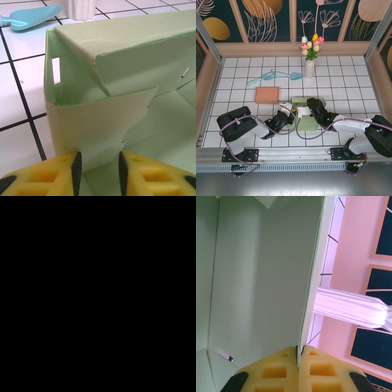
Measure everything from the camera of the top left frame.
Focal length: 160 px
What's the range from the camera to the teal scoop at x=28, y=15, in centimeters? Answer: I'd estimate 28.5 centimeters.
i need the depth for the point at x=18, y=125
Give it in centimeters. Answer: Looks like 15.2 centimeters.
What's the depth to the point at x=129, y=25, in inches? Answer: Approximately 3.1 inches.
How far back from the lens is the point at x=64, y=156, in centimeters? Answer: Somewhere near 8.2 centimeters.
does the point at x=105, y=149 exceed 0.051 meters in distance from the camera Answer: yes
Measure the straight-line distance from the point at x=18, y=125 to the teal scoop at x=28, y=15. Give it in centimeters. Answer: Roughly 22.1 centimeters.
